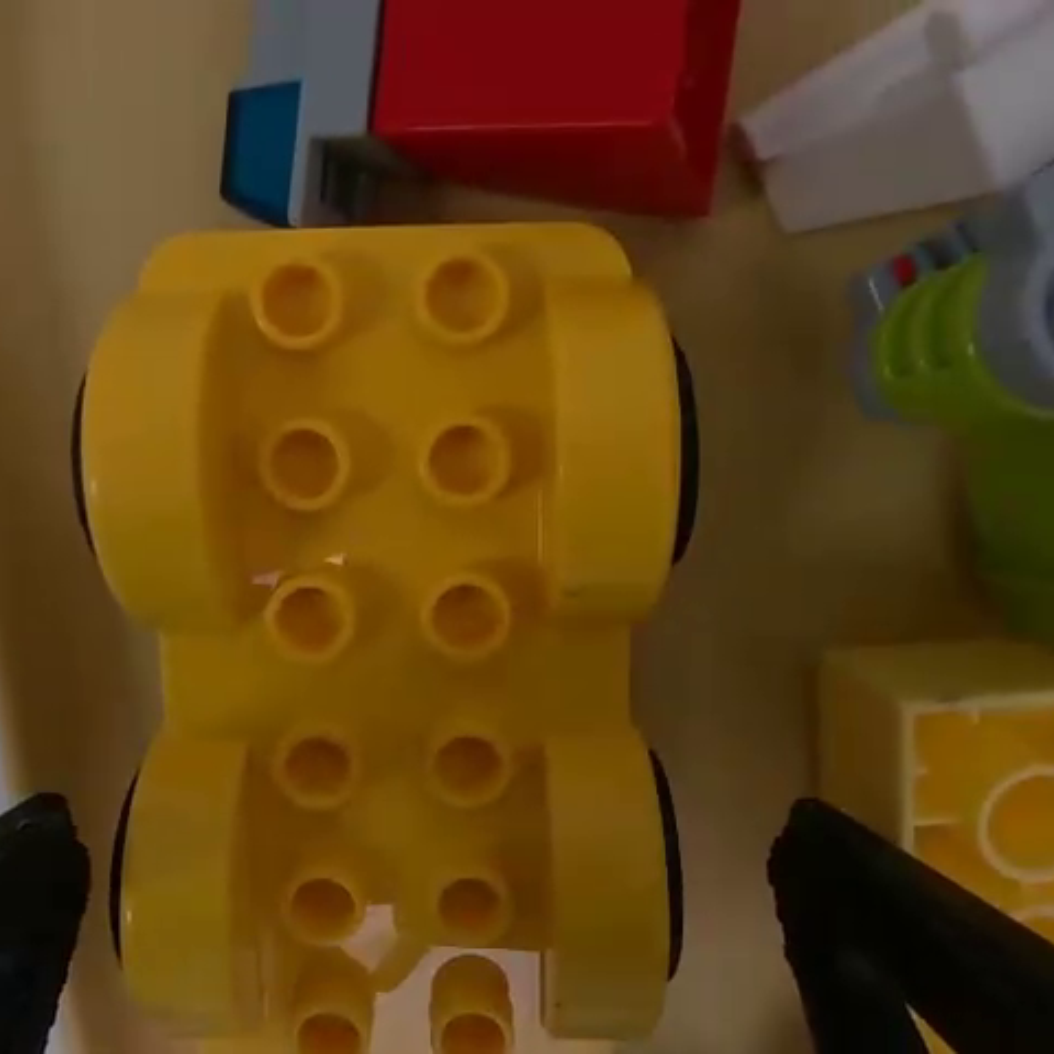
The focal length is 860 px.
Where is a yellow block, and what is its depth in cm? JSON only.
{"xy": [380, 455], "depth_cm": 8.5}
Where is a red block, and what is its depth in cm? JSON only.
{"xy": [565, 99], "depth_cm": 7.7}
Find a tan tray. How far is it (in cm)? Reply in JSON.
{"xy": [47, 130], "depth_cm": 10.7}
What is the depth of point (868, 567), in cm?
11.2
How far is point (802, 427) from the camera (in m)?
0.11
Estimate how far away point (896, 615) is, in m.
0.11
